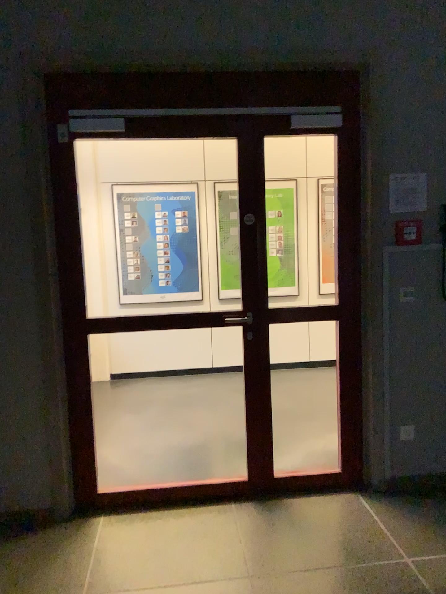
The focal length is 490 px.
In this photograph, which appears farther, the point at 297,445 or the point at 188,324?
the point at 297,445

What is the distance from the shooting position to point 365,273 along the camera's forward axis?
277 centimetres

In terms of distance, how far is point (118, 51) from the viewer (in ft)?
8.28

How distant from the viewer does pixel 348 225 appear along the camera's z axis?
277 cm

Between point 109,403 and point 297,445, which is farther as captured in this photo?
point 109,403

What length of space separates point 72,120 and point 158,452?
7.37 ft

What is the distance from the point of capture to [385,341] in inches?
111

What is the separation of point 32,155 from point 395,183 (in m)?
1.95

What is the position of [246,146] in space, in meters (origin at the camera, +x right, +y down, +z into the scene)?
(0.13, -0.78, 2.66)

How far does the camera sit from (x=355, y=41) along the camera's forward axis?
2.64m

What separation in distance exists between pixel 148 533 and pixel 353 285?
5.64 ft

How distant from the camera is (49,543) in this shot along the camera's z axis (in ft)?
8.16

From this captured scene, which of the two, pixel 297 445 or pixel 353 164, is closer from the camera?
pixel 353 164

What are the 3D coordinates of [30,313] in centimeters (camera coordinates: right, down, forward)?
(-103, 12, 264)

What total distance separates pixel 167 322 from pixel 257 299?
526mm

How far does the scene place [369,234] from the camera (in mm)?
2748

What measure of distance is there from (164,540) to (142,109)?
87.2 inches

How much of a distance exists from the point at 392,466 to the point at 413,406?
381 mm

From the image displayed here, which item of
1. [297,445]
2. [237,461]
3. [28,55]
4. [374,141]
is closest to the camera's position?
[28,55]

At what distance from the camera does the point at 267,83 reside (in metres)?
2.63

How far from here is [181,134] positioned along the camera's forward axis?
260cm

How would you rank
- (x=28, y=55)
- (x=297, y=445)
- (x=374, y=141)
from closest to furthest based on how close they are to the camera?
(x=28, y=55) < (x=374, y=141) < (x=297, y=445)

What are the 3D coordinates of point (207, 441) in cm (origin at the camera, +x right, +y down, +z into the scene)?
(-11, 112, 368)
